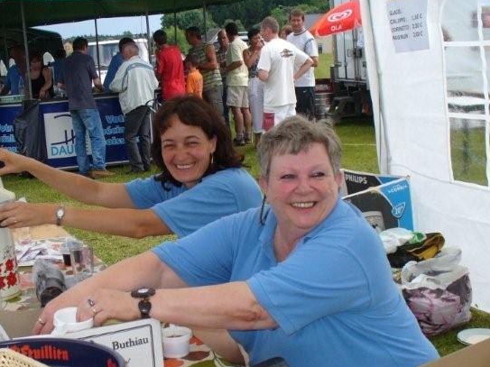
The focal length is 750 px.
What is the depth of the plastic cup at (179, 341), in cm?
196.4
